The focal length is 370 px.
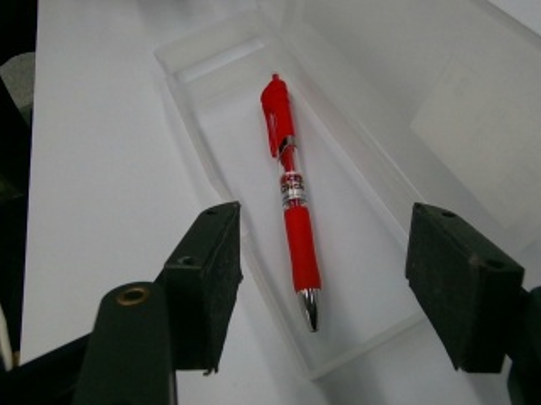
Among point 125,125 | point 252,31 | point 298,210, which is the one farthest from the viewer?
point 252,31

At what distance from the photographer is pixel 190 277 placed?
0.070 meters

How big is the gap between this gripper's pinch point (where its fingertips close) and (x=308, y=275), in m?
0.048

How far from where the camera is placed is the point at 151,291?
0.227ft

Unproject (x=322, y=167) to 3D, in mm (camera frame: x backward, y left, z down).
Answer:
(-189, -27, -18)

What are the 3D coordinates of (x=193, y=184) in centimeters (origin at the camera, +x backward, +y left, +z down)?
(-20.1, 4.1, -1.0)

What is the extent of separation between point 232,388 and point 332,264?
66 mm

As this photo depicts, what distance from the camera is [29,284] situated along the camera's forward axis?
19.1 cm

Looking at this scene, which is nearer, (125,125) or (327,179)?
(327,179)

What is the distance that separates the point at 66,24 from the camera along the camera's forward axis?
30.9 centimetres

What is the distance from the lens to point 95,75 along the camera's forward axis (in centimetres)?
26.7

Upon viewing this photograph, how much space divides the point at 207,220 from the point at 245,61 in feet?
0.584

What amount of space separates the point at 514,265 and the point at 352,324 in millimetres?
92

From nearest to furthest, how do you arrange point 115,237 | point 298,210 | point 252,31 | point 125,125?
point 298,210
point 115,237
point 125,125
point 252,31

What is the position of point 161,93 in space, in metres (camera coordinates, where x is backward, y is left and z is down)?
(-0.243, 0.071, -0.071)

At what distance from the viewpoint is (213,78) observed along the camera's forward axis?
0.239 m

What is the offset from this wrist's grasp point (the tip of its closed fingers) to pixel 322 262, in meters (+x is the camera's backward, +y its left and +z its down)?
(-0.053, -0.009, 0.021)

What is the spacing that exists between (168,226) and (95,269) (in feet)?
0.135

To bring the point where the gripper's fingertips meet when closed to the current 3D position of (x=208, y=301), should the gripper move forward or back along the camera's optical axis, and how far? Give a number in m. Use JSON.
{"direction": "back", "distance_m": 0.038}

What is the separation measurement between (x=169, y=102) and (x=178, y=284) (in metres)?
0.191

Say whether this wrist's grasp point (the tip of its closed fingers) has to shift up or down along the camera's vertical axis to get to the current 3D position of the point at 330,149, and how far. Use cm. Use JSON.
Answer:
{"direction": "up", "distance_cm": 3.5}

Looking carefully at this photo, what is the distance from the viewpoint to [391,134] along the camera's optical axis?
7.50 inches

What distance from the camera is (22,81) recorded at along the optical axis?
1.252 m

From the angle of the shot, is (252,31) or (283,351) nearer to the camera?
(283,351)

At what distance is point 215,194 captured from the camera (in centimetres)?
19.5

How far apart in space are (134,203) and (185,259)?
14.3 cm

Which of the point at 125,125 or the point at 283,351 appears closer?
the point at 283,351
